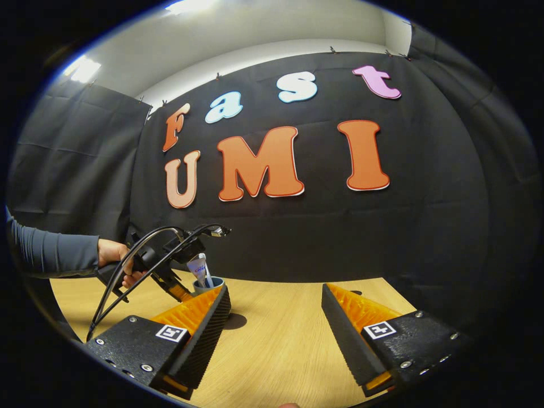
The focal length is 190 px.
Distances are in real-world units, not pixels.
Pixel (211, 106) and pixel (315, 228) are 86.7 centimeters apart.
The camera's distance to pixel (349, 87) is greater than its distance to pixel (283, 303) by 12.9 centimeters.
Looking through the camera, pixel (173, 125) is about 93.7 centimeters away.
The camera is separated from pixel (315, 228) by 61.6 centimeters.
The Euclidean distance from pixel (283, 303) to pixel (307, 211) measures 35.2 centimeters.
